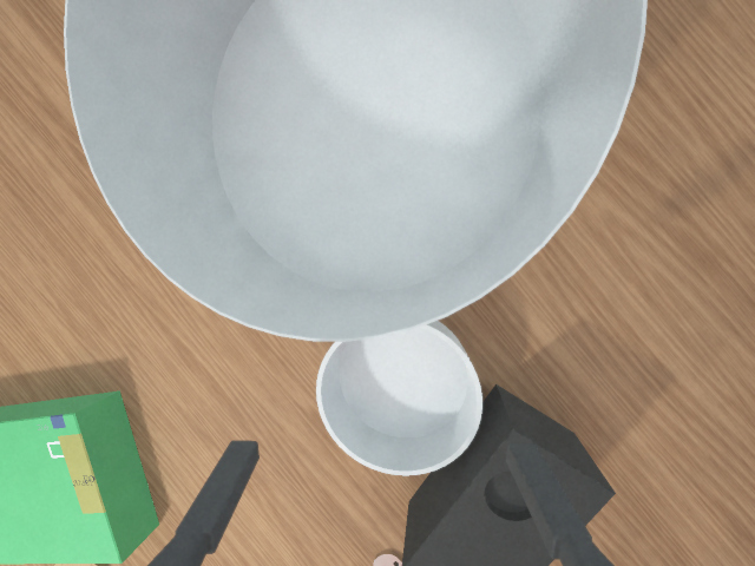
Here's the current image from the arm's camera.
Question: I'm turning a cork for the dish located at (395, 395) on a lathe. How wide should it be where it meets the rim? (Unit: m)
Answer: 0.085

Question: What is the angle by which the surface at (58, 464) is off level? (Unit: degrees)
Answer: 0

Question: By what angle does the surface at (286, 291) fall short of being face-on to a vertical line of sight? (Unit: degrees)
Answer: 86

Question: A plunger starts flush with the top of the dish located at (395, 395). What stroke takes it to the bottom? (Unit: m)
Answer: 0.027

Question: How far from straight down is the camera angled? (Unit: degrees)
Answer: 13

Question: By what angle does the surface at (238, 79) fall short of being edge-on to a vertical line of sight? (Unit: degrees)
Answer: 90

